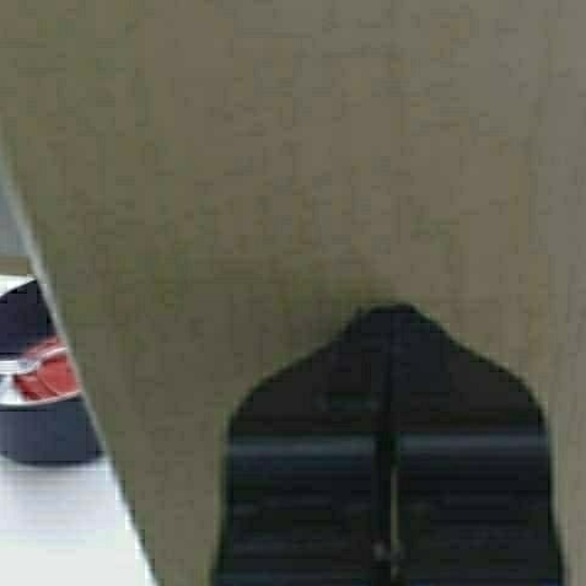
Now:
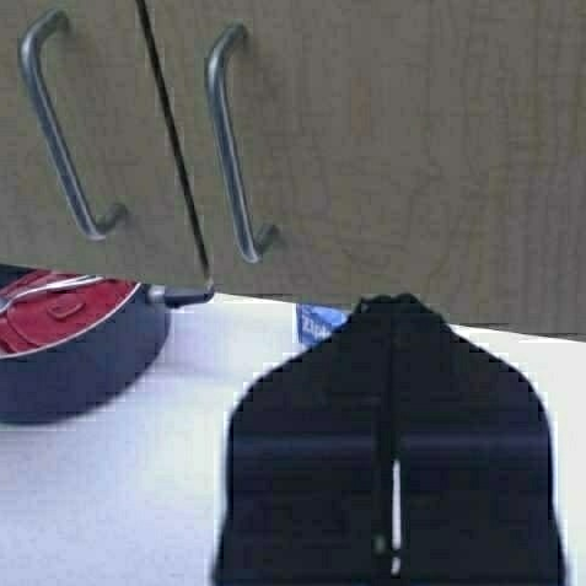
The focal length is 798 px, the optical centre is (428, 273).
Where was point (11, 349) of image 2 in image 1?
[39, 397]
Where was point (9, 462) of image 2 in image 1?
[44, 498]
